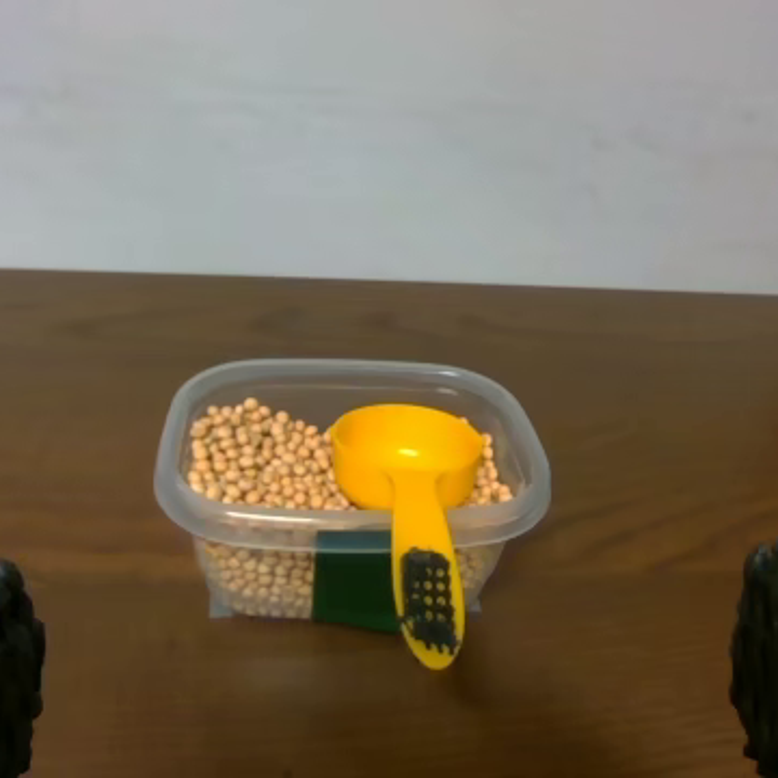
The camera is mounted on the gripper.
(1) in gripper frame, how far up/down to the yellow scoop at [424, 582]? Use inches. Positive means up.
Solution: -3.1
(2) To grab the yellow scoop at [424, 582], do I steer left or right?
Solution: right
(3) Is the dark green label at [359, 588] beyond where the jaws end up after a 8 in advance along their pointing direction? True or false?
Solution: False.
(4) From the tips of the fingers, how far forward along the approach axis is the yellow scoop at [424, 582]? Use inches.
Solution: 4.1
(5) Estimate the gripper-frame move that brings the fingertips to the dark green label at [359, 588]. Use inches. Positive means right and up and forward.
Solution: [-0.2, -4.7, 6.0]
